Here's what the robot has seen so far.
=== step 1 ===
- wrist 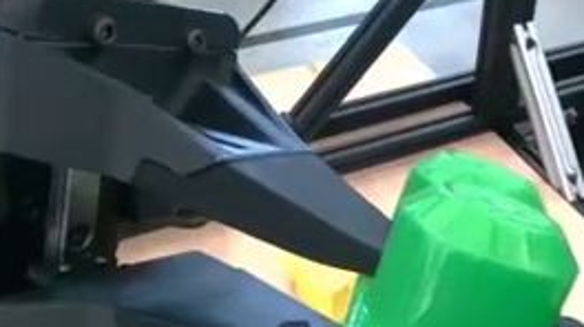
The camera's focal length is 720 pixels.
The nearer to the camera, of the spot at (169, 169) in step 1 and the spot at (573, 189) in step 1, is the spot at (169, 169) in step 1.
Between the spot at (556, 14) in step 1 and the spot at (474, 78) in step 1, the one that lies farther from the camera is the spot at (556, 14) in step 1.
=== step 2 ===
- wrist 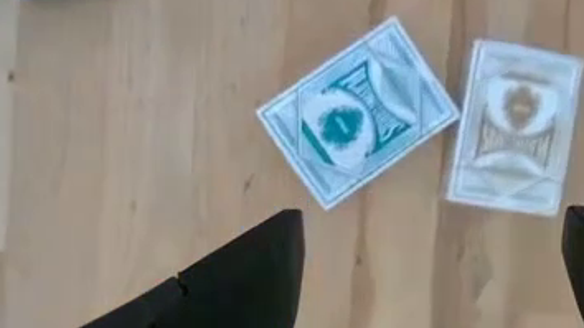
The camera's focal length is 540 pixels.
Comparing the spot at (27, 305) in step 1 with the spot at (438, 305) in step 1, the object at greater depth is the spot at (27, 305) in step 1.
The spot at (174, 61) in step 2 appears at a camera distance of 302 mm.
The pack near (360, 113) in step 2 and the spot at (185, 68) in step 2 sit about 99 mm from each other.
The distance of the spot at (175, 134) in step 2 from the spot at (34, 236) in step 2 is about 92 mm.
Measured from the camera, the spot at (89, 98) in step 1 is 132 mm away.
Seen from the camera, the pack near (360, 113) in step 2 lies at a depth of 281 mm.
